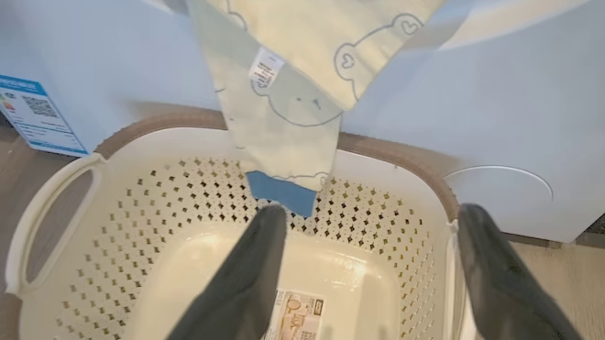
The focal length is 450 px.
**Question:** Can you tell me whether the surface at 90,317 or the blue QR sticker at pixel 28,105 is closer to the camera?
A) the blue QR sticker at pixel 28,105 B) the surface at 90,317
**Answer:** B

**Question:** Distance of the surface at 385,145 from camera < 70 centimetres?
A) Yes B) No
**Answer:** A

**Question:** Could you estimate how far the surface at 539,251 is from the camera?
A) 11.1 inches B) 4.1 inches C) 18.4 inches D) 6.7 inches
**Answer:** C

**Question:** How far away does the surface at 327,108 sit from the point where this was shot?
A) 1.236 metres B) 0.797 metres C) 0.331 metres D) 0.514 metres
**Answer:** C

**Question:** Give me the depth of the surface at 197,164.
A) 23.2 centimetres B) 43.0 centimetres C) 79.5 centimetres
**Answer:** B

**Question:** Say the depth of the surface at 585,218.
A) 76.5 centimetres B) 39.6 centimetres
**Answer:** B

